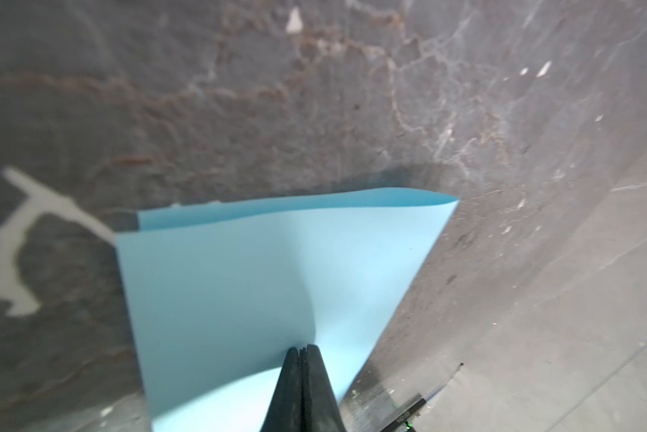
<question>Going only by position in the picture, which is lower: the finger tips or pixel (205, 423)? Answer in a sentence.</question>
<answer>In the picture, pixel (205, 423) appears lower than the finger tips.</answer>
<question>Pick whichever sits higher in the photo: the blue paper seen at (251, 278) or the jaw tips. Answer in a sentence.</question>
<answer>The blue paper seen at (251, 278) is higher in the photo.</answer>
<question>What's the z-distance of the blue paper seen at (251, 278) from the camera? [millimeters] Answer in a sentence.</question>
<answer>From where the picture was taken, the blue paper is about 66 mm away.</answer>
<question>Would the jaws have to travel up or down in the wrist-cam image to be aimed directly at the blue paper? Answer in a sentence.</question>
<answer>For the fingers to point right at the blue paper, the wrist-cam view says move up.</answer>
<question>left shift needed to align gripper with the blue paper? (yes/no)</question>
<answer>Yes</answer>
